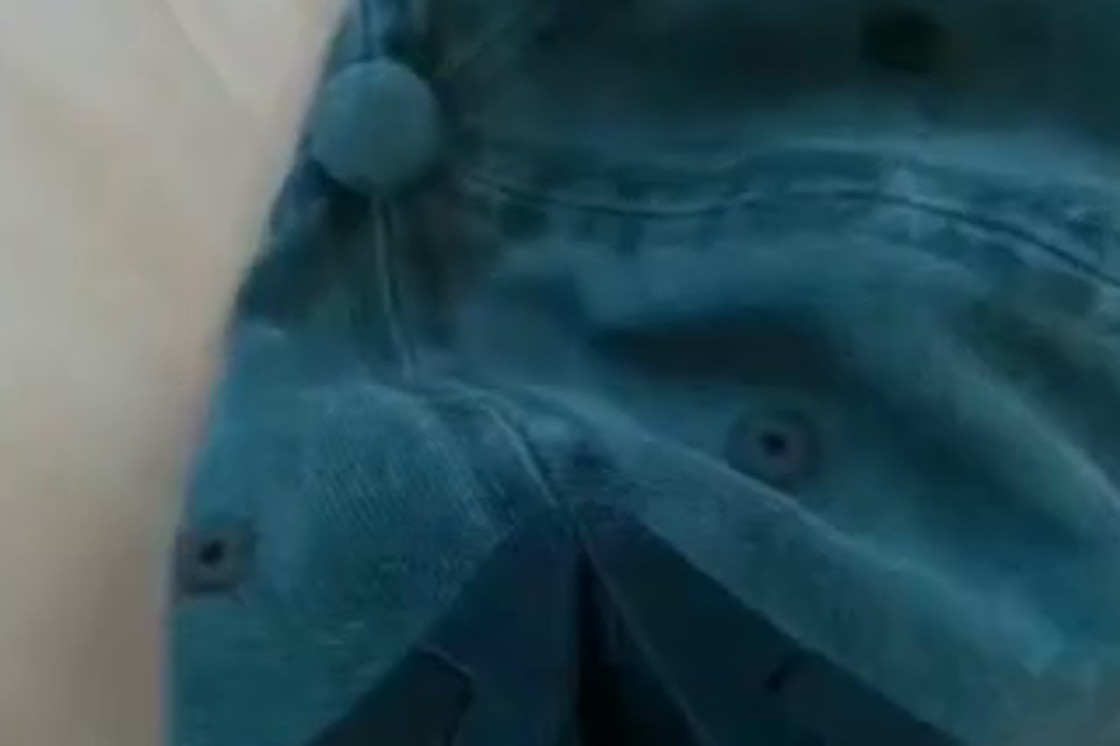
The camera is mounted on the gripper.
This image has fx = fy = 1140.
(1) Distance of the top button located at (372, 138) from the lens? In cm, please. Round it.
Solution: Roughly 14 cm from the viewpoint.
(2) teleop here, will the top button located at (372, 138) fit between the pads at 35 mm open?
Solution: yes
